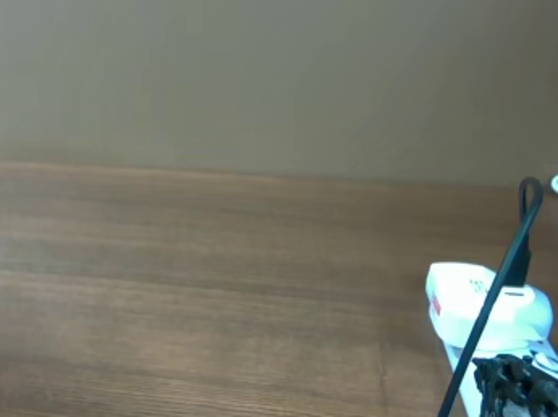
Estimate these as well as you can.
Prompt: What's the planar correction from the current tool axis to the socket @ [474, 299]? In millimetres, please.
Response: 152 mm to the right and 132 mm down.

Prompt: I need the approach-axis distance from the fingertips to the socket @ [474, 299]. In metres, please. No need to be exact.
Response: 0.20 m.

